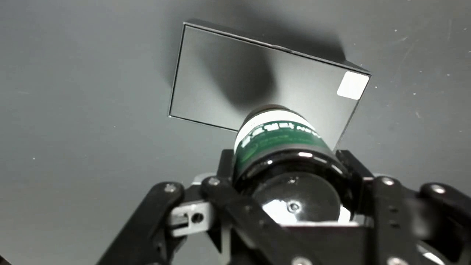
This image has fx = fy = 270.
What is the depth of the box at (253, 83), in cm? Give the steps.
Actual size ≈ 19.9 cm
Endpoints: (176, 67), (356, 106)
Apparent size = √((356 - 176)² + (106 - 67)²) = 184 px
Distance = focal length × actual size / apparent size = 270 × 19.9 / 184 = 29.2 cm
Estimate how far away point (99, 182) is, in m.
0.429
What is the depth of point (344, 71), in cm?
28.2
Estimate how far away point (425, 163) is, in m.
0.430
